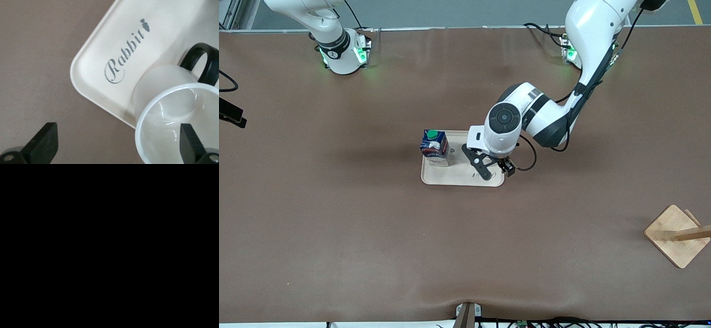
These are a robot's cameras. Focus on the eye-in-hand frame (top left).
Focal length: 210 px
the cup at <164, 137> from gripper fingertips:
0.10 m
